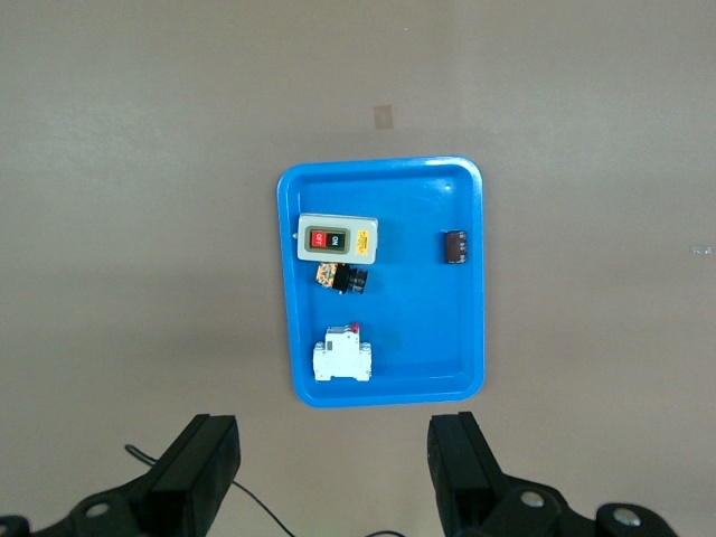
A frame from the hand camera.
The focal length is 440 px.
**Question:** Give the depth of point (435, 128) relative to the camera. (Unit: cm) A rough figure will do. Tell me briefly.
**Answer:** Around 57 cm.

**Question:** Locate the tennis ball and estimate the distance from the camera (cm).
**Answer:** I can't answer that: there isn't a tennis ball in the photo.

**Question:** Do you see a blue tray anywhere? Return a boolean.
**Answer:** true

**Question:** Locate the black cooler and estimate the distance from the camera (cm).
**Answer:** This photo doesn't show any black cooler.

